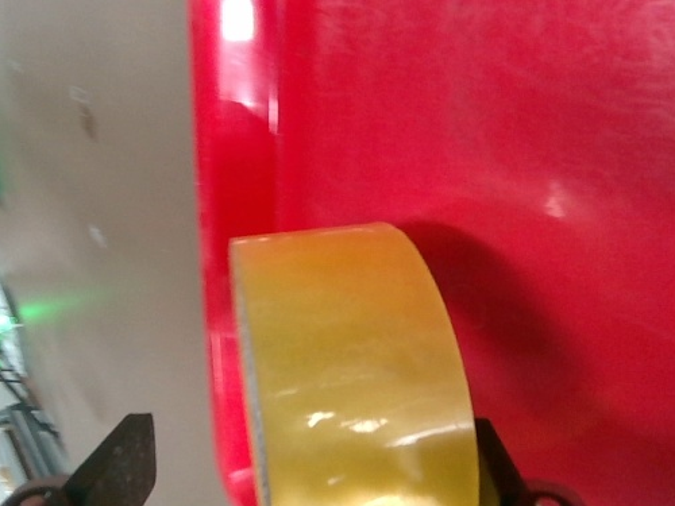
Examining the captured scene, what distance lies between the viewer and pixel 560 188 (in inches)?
5.63

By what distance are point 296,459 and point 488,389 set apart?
0.293ft

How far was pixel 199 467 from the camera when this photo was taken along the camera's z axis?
1.461ft

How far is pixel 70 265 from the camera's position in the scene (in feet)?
1.997

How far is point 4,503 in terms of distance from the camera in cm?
10.9

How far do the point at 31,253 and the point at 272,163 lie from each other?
0.692 m

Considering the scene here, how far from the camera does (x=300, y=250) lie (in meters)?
0.149

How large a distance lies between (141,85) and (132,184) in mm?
84

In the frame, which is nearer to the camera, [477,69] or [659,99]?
[659,99]

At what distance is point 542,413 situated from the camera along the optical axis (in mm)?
168

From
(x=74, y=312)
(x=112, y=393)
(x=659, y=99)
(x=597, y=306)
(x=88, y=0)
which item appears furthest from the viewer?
(x=74, y=312)

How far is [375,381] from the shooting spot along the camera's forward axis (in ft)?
0.403

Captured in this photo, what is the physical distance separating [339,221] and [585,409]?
4.51 inches

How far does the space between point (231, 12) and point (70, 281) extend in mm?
521

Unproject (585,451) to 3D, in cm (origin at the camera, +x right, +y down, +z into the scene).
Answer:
(7.6, 6.1, 15.9)

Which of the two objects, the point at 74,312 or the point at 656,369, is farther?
the point at 74,312

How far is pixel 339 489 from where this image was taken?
11.8 centimetres

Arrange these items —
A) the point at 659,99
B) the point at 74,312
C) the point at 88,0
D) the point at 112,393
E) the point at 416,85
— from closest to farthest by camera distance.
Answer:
the point at 659,99
the point at 416,85
the point at 88,0
the point at 112,393
the point at 74,312

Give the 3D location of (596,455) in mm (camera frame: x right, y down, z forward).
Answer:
(78, 61, 157)

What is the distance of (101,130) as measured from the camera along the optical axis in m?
0.415

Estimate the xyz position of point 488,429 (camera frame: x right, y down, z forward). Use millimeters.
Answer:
(40, 46, 137)

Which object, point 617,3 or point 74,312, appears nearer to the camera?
point 617,3
